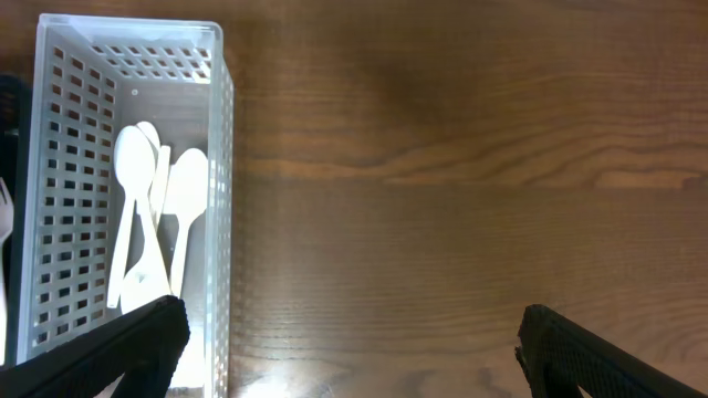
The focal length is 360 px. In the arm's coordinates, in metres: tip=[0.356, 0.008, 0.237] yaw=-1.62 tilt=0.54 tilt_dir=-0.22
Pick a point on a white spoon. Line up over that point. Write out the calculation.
White spoon: pixel (188, 187)
Spot straight below the gripper: (325, 261)
Offset right in the picture: about -0.126 m
Offset up in the picture: about 0.068 m
Picture right, in the arm's axes = (cos(yaw), sin(yaw)) = (cos(-1.62), sin(-1.62)) = (-0.049, -0.999)
Picture up, in the arm's axes = (-sin(yaw), cos(yaw)) = (0.999, -0.049)
Move = offset right * picture right + offset up * picture up = -0.126 * (-0.049, -0.999) + 0.068 * (0.999, -0.049) = (0.074, 0.123) m
Target = tip + move = (0.356, 0.008) + (0.074, 0.123) = (0.430, 0.131) m
Length of the move = sqrt(0.074^2 + 0.123^2) = 0.144 m
Already lined up (within 0.02 m)? 0.144 >= 0.02, so no
